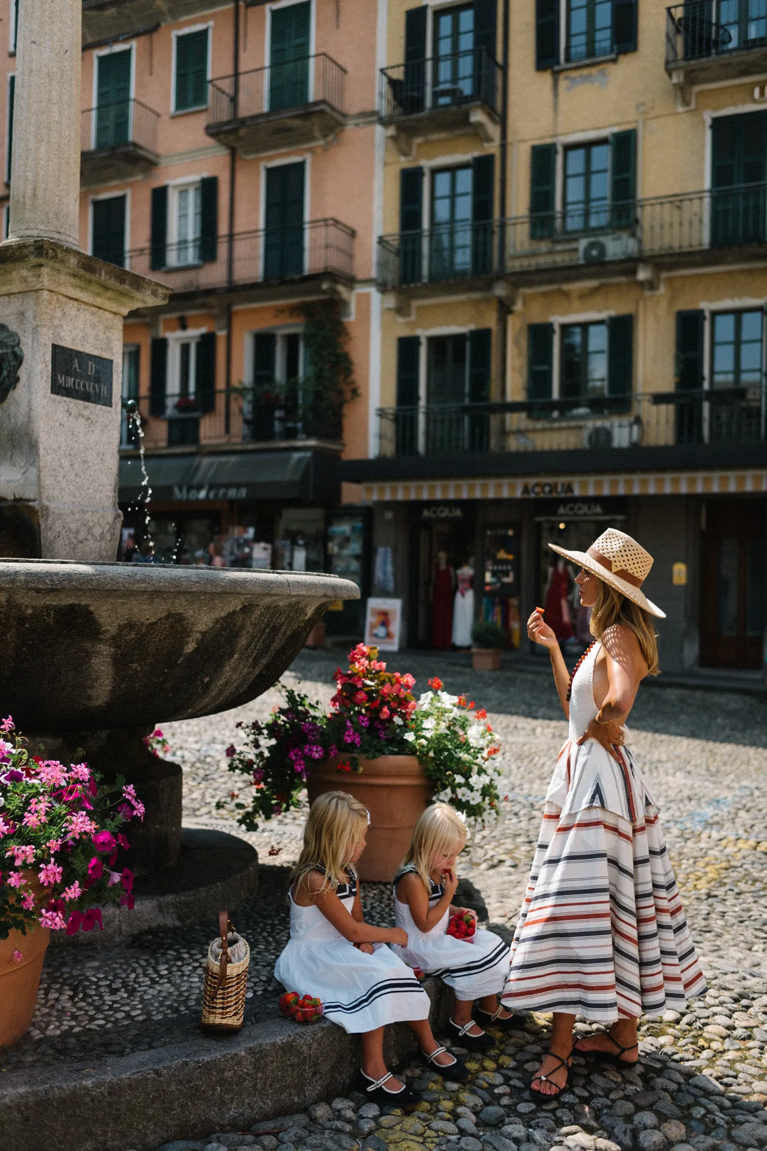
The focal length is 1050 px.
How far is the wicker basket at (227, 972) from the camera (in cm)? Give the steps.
Endpoints: (226, 910), (214, 1032)
True span ≈ 33.6 cm
Apparent span = sqrt((226 - 214)^2 + (1032 - 910)^2) = 123 px
Depth = focal length * true span / apparent span = 1050 * 33.6 / 123 = 286.8 cm
